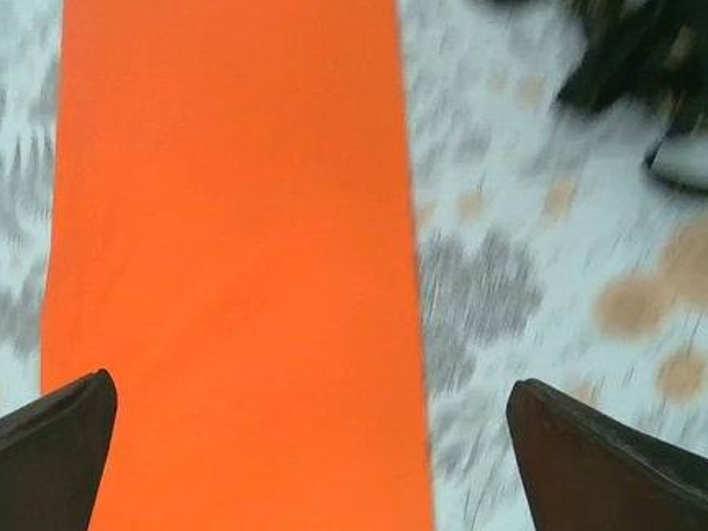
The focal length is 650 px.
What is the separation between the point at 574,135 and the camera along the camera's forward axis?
1.131 feet

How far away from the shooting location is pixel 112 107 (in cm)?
48.2

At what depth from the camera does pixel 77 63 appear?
508 millimetres

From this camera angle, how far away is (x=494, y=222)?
13.82 inches

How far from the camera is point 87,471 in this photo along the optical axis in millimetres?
128

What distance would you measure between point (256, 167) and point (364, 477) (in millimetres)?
204

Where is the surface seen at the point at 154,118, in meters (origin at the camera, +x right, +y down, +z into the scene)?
(-0.143, -0.105, 0.462)

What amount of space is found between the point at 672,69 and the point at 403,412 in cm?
21.1

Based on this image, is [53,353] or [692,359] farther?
[53,353]

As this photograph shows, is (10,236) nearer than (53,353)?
No

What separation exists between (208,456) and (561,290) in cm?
22.6

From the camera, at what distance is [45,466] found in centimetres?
10.7

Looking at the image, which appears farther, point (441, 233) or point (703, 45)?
point (441, 233)

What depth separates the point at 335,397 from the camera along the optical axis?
0.363m

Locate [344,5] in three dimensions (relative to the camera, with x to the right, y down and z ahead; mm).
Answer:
(-6, -164, 418)

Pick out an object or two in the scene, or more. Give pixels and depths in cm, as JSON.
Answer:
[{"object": "paper", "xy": [231, 326], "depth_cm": 40.0}, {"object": "black ribbon", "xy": [698, 56], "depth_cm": 30.7}]

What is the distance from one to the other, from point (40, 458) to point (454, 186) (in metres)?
0.291

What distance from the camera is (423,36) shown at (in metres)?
0.393
